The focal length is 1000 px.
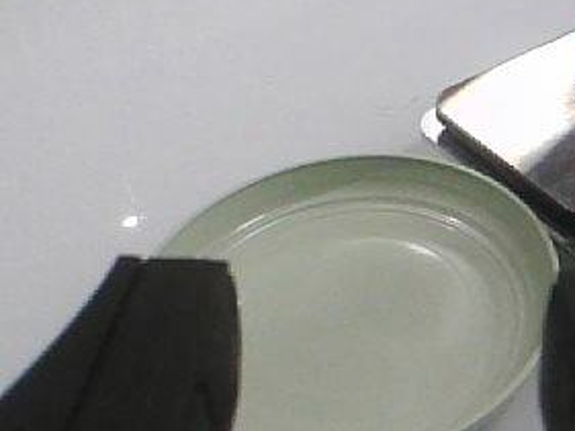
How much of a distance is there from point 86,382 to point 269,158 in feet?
1.672

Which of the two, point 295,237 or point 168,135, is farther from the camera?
point 168,135

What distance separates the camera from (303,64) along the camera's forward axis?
681mm

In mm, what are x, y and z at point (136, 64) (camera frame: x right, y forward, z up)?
(-108, 724, 108)

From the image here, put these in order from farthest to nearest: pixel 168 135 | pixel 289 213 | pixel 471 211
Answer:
pixel 168 135 > pixel 289 213 > pixel 471 211

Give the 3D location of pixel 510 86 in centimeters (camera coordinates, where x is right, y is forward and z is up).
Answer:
(12.3, 54.3, 7.0)

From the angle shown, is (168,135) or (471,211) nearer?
(471,211)

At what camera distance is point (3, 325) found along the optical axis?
0.535 metres

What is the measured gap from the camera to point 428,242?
504mm

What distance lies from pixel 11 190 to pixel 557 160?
1.084 ft

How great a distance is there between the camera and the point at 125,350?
3.89 inches

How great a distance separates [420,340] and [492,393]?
5.0 cm

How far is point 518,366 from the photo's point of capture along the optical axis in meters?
0.414

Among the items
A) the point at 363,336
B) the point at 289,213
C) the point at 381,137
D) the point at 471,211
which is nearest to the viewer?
the point at 363,336

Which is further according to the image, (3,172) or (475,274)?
(3,172)

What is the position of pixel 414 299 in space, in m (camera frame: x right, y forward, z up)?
(0.060, 0.477, -0.040)

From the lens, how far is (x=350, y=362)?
1.490 ft

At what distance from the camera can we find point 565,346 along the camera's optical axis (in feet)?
0.341

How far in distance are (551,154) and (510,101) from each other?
54mm

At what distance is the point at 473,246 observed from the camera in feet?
1.608

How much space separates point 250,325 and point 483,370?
11.3cm

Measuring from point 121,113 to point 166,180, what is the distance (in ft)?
0.303

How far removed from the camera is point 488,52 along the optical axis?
648 mm
